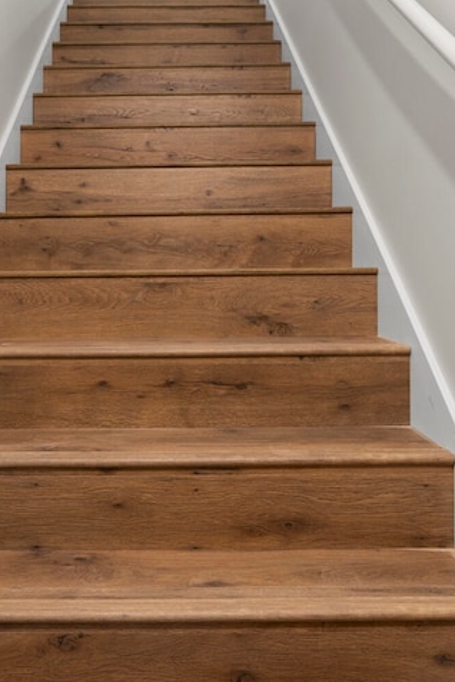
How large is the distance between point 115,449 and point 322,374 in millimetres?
466

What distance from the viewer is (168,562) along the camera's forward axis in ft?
5.13

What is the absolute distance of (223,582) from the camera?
1485 mm

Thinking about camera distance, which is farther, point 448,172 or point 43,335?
point 43,335

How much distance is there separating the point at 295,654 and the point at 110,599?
274 millimetres

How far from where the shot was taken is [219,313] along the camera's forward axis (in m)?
2.11

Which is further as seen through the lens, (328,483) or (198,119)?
(198,119)

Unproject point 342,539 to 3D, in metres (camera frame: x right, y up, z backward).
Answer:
(0.19, -0.33, -1.64)

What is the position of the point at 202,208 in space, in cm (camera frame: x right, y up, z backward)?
(-7, 36, -256)

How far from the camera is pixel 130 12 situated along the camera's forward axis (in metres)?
3.86

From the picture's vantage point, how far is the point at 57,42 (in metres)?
3.53

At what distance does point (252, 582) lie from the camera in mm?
1484

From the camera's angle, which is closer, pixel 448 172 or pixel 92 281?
pixel 448 172

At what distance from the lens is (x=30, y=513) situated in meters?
1.61

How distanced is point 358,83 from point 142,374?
0.99 m

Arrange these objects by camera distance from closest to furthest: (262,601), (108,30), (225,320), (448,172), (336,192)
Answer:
1. (262,601)
2. (448,172)
3. (225,320)
4. (336,192)
5. (108,30)

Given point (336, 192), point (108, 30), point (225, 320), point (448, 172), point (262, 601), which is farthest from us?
point (108, 30)

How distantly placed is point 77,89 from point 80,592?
219 centimetres

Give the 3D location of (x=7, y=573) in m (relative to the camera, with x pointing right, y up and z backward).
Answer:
(-0.35, -0.36, -1.51)

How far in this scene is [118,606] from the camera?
139 cm

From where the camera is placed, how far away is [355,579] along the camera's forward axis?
150cm

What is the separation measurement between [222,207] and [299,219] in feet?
0.95

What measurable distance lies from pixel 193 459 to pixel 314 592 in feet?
1.00
